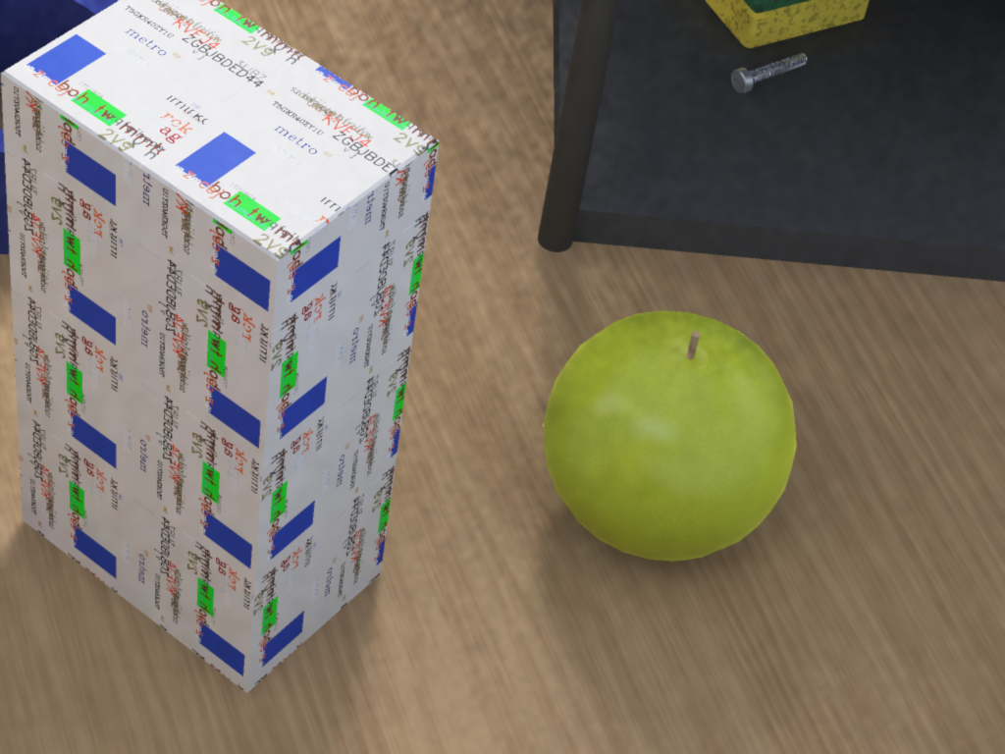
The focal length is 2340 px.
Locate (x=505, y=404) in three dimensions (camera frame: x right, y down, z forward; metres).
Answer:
(0.001, 0.009, 0.796)

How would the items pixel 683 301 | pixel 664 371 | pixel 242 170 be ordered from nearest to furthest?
pixel 242 170
pixel 664 371
pixel 683 301

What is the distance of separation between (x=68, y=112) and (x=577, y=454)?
0.20 metres

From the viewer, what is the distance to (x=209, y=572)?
2.225ft

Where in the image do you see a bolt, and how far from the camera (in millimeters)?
[752, 77], 894 millimeters

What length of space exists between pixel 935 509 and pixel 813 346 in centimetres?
7.9

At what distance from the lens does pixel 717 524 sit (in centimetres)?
72.0

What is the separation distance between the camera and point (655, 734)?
0.71 m

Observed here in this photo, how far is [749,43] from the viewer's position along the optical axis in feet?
2.99

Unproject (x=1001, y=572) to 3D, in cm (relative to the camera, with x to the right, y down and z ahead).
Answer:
(16.5, 6.5, 77.3)

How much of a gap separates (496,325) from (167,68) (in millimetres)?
235

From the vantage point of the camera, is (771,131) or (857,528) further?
(771,131)

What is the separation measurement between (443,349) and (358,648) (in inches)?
5.15

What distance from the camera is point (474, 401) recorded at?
2.611 feet

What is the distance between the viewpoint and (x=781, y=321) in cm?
83.9

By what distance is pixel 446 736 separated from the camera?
70.4cm

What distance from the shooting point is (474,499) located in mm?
767

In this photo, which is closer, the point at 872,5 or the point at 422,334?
the point at 422,334
